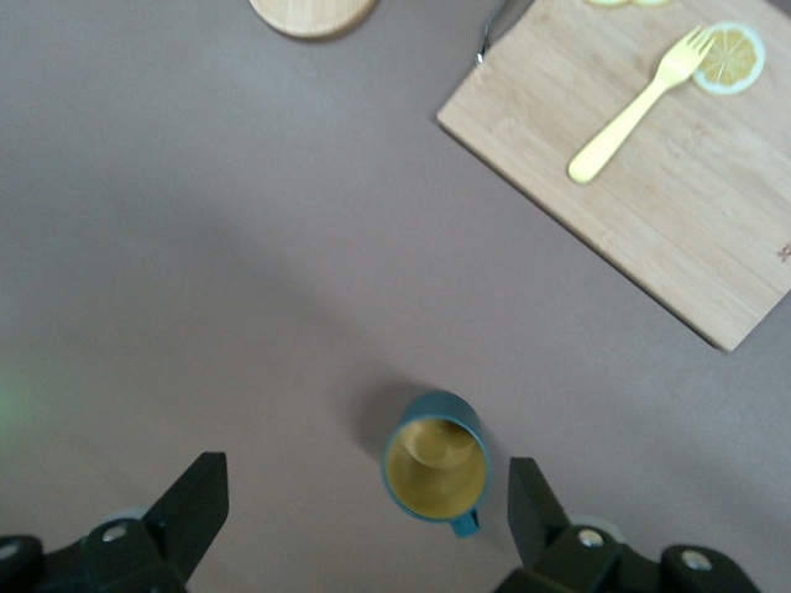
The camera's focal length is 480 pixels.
- From the wrist camera, does the cup show up left or right of the gripper?
- Looks like right.
- What forward distance along the gripper's axis separates the fingertips from the cup? Measure in millimeters. No need to be exact.
- Close to 283 millimetres.
